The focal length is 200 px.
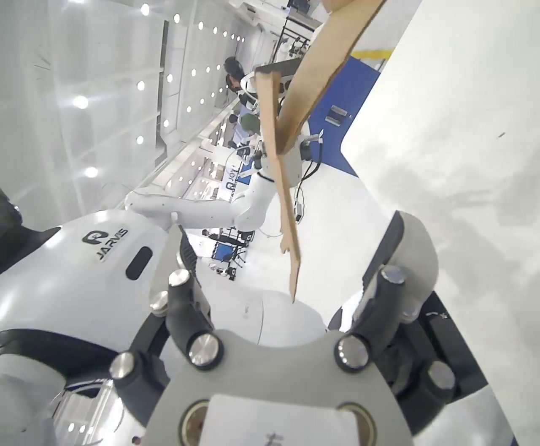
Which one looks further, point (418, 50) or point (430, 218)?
point (418, 50)

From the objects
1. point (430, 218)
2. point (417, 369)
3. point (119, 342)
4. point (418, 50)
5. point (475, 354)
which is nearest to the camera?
point (417, 369)

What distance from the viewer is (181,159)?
5681 millimetres

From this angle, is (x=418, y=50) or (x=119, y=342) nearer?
(x=119, y=342)

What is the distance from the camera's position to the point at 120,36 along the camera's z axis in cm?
320.8

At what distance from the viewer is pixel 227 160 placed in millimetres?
5985

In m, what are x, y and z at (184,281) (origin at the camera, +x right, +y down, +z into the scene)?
(-0.039, 0.029, 0.083)

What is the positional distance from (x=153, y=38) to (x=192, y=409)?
596.1 centimetres

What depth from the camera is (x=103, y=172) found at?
382.0 centimetres

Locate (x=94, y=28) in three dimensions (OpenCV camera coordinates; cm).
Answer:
(-292.3, -287.5, 274.3)

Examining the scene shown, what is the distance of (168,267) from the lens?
0.294 feet

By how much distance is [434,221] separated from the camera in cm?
32.2

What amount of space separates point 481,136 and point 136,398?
1.476 ft

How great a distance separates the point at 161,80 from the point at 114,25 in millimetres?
1535

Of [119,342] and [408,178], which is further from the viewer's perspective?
[408,178]

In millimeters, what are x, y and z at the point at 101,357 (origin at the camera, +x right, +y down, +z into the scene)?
(-259, 212, 260)

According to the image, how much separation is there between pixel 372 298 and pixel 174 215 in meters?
0.58

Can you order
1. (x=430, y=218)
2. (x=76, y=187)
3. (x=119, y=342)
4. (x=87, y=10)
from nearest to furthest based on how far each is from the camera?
(x=119, y=342)
(x=430, y=218)
(x=87, y=10)
(x=76, y=187)

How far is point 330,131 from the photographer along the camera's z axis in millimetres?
1244

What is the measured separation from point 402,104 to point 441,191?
0.899 ft

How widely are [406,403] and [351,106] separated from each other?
1385mm

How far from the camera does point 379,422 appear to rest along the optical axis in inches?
1.69

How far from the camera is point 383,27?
219.8 centimetres
